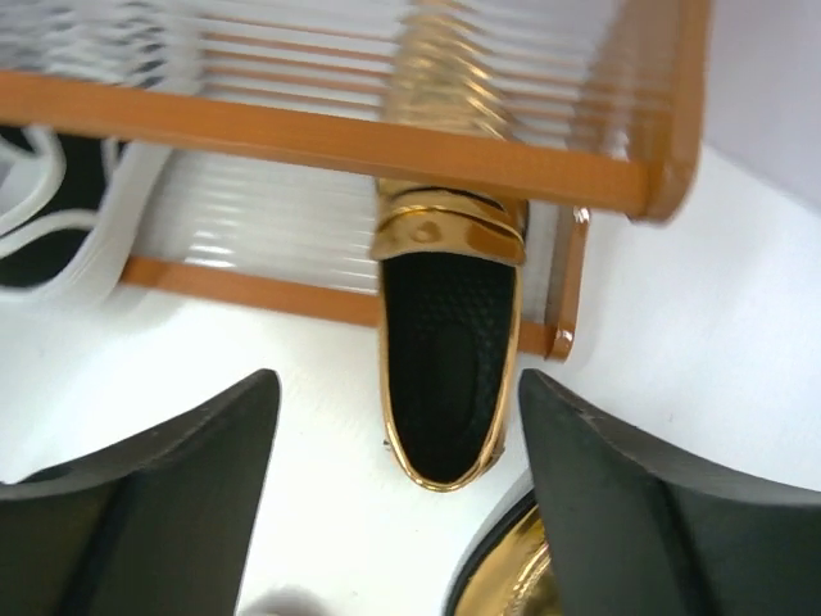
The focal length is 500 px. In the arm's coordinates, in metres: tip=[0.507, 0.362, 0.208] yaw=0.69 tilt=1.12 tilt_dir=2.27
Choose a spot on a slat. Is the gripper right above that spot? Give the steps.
Slat: pixel (357, 146)
Spot straight below the gripper: (404, 402)
Error right in the image: about -0.016 m
Error up in the image: about 0.090 m
Image right, in the arm's axes = (cos(yaw), sin(yaw)) = (cos(0.69), sin(0.69)) = (0.771, 0.637)
Image up, in the arm's axes = (-sin(yaw), cos(yaw)) = (-0.637, 0.771)
Move = error right * image right + error up * image up = -0.016 * (0.771, 0.637) + 0.090 * (-0.637, 0.771) = (-0.070, 0.059) m
Target = tip + move = (0.507, 0.362) + (-0.070, 0.059) = (0.437, 0.421) m
Length of the move = sqrt((-0.070)^2 + 0.059^2) = 0.092 m
Lined up (within 0.02 m)? 0.092 >= 0.02, so no
